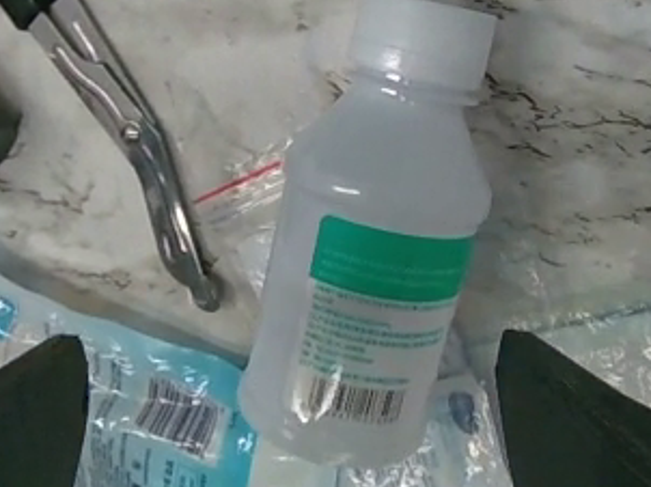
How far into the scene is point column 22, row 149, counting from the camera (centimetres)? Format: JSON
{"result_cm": 26.6}

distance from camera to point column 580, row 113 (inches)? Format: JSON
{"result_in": 7.3}

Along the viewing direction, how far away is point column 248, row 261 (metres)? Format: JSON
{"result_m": 0.239}

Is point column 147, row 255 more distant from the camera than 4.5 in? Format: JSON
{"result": true}

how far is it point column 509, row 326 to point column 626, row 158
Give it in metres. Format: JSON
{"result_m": 0.051}

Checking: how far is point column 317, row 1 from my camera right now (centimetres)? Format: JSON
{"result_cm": 20.5}

